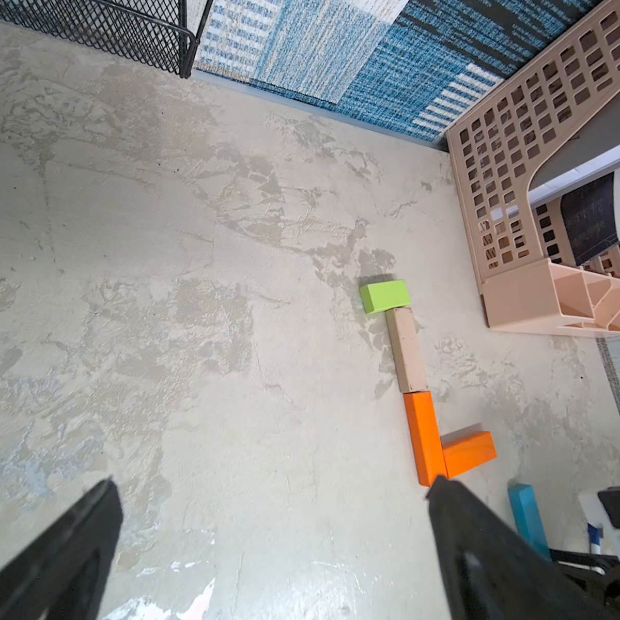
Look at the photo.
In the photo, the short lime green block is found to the right of the gripper.
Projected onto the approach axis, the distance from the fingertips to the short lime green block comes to 0.293 m.
